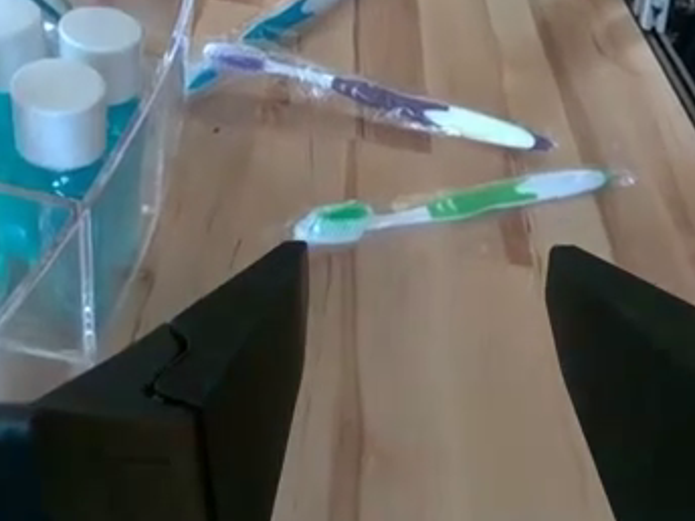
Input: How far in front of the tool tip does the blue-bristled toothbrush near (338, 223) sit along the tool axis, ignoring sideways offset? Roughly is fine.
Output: Approximately 0.15 metres.
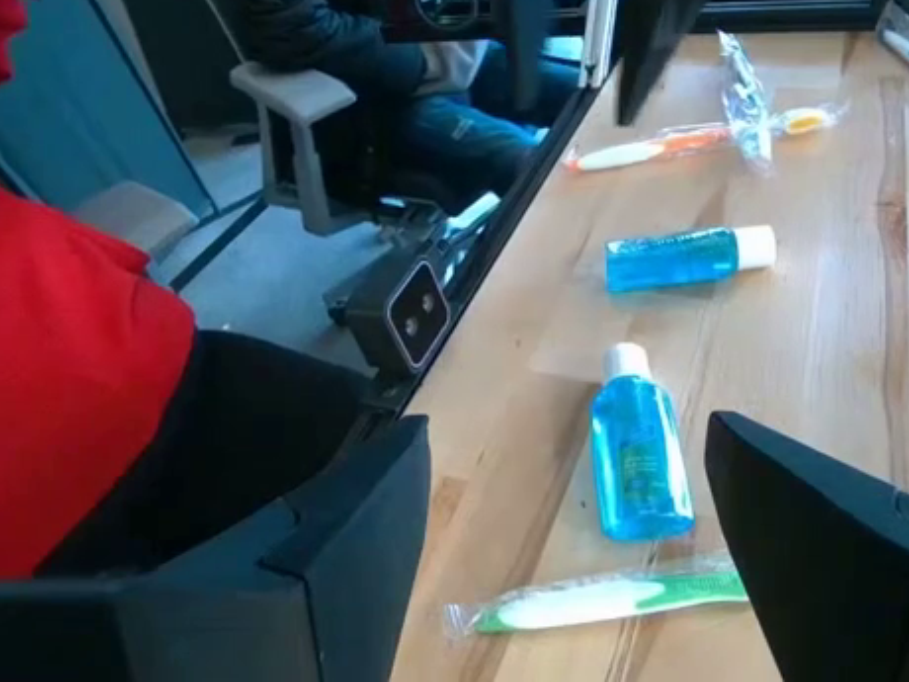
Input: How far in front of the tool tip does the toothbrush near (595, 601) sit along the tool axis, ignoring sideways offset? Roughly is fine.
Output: Approximately 0.09 metres.
